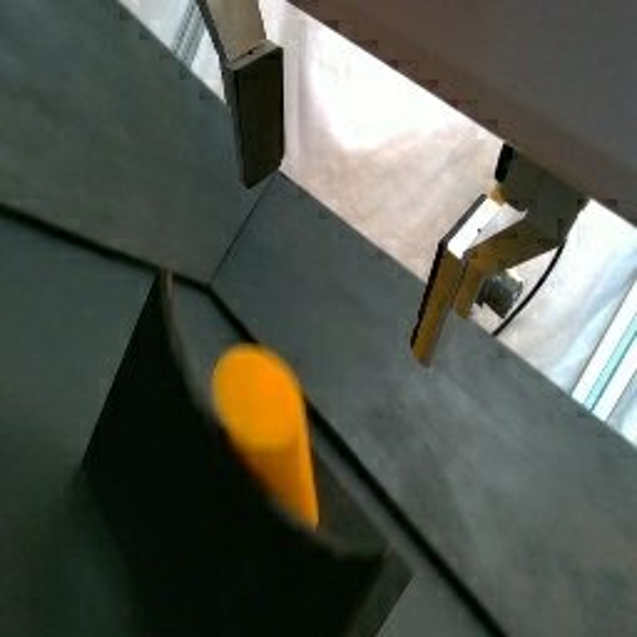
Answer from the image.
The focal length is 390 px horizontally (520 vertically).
Distance of the spot at pixel x=344, y=284 from the lens?
Looks like 0.465 meters.
Distance of the spot at pixel x=369, y=227 from the lens?
Looks like 0.610 meters.
Distance of the spot at pixel x=58, y=58 from the lens?
Looks like 0.337 meters.
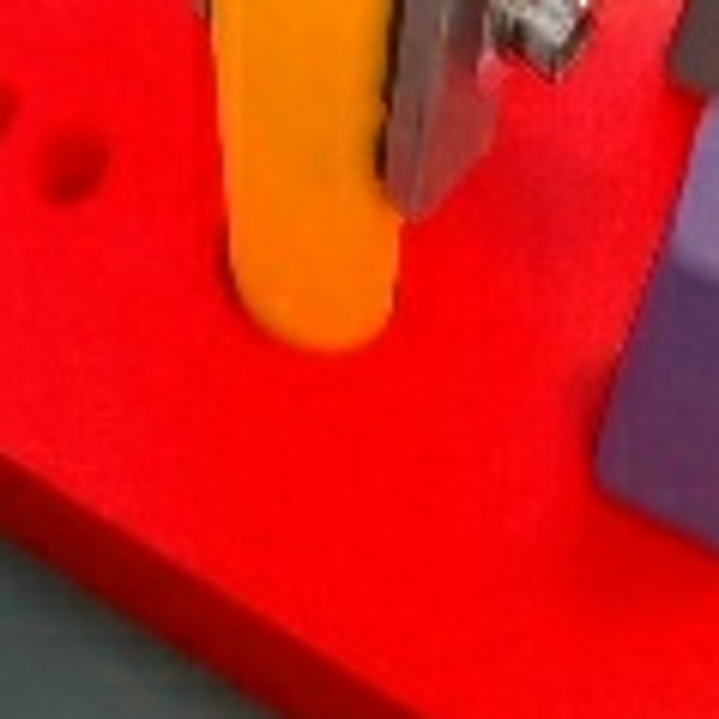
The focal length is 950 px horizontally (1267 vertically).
Distance of the spot at pixel x=87, y=389 from the lens?
Looks like 0.172 meters.
Distance of the spot at pixel x=450, y=172 from the lens?
Looks like 0.138 meters.
Distance of the spot at pixel x=625, y=558 from the lens?
Looks like 0.161 meters.
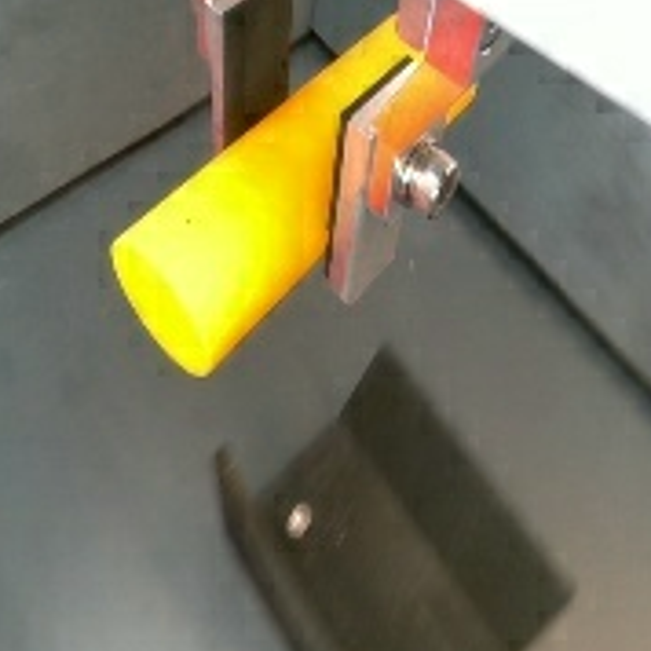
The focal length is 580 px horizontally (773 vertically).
Distance of the spot at pixel x=407, y=89 from the lens?
Looks like 0.118 meters.
Distance of the spot at pixel x=85, y=133 from the lens?
Looks like 0.367 meters.
Distance of the spot at pixel x=341, y=338 from the lens?
Looks like 0.343 meters.
